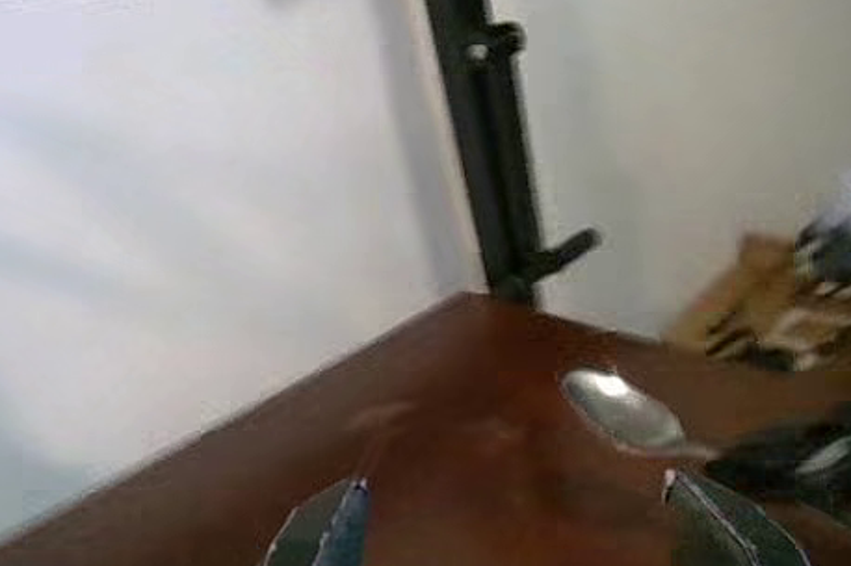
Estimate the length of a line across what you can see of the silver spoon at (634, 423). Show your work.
Physical size ≈ 2.7 cm
Opposite edges: (618, 447), (651, 398)
Size in pixels = √((651 − 618)² + (447 − 398)²) = 59 px
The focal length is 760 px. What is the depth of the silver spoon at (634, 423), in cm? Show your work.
Depth = focal length × physical size ÷ size in pixels = 760 × 2.7 ÷ 59 = 34.8 cm
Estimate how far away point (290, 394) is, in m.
0.579
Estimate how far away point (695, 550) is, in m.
0.094
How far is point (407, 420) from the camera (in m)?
0.507
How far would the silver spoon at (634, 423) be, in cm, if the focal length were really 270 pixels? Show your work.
Depth = focal length × physical size ÷ size in pixels = 270 × 2.7 ÷ 59 = 12.4 cm
